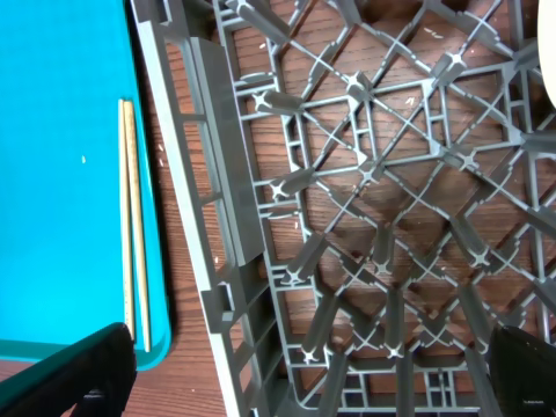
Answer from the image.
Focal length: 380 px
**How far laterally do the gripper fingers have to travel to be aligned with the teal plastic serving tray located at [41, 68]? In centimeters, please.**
25.1 cm left, approximately.

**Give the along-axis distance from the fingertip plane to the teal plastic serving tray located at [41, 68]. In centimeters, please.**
29.1 cm ahead.

